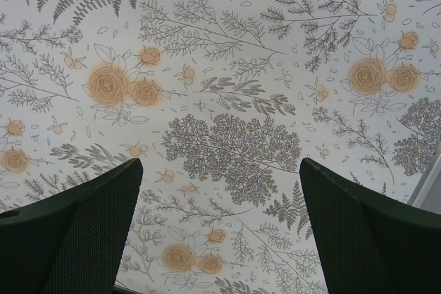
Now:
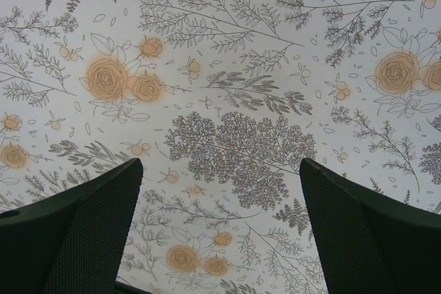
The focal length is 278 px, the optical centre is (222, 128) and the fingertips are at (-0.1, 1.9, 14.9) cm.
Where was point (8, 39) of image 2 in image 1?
[16, 49]
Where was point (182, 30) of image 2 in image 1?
[178, 41]
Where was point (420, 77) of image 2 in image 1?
[387, 80]
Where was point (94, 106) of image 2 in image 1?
[96, 110]
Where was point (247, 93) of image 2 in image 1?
[237, 96]
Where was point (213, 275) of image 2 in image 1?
[208, 273]
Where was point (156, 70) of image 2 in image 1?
[154, 77]
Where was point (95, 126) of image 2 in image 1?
[96, 129]
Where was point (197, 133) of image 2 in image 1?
[191, 134]
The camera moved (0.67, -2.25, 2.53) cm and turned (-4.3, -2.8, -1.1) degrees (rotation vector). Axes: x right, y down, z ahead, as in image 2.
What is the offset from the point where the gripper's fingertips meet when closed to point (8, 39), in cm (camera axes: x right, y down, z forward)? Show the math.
Match in image 1: (16, 49)
Lens distortion: small
Without the rotation = (16, 49) rotated by (4.3, 2.8, 1.1) degrees = (33, 25)
Parallax in x = 33 - 8 = 25 px
Pixels from centre = 33 - 222 = -189 px
Depth = (focal length · move right - pixels from centre · move ahead) / parallax = (278 · 0.67 - (-189) · 2.53) / 25 = (186.26 - (-478.17)) / 25 = 664.43 / 25 = 26.6 cm
Right of the camera ≈ -20.9 cm
Down from the camera ≈ -8.7 cm
From the fingertips = (right, down, depth) - fingertips = (-20.9, -8.7, 26.6) - (-0.1, 1.9, 14.9) = (-20.8, -10.6, 11.7) cm
Between the fingers? no
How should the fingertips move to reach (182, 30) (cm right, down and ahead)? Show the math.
Match in image 1: (178, 41)
Lens distortion: small
Without the rotation = (178, 41) rotated by (4.3, 2.8, 1.1) degrees = (193, 17)
Parallax in y = 17 - 30 = -13 px
Pixels from centre = 17 - 128 = -111 px
Depth = (focal length · move down - pixels from centre · move ahead) / parallax = (278 · (-2.25) - (-111) · 2.53) / (-13) = (-625.5 - (-280.83)) / (-13) = -344.67 / (-13) = 26.5 cm
Right of the camera = (x - centre x) · depth / focal length = (182 - 222) · 26.5 / 278 = -3.8 cm
Down from the camera = (y - centre y) · depth / focal length = (30 - 128) · 26.5 / 278 = -9.3 cm
From the fingertips = (right, down, depth) - fingertips = (-3.8, -9.3, 26.5) - (-0.1, 1.9, 14.9) = (-3.7, -11.2, 11.6) cm
Between the fingers? no
